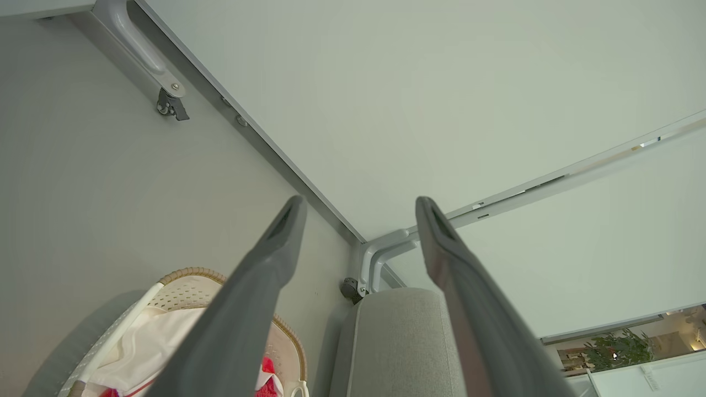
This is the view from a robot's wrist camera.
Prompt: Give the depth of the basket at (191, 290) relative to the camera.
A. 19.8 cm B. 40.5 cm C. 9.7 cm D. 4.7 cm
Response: B.

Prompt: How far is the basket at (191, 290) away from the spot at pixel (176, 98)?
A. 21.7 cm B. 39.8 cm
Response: B.

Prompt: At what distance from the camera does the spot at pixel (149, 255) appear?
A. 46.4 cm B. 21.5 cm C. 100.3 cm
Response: A.

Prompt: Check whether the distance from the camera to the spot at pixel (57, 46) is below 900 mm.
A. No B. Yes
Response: B.

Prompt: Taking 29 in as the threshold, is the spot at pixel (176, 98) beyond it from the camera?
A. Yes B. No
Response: B.

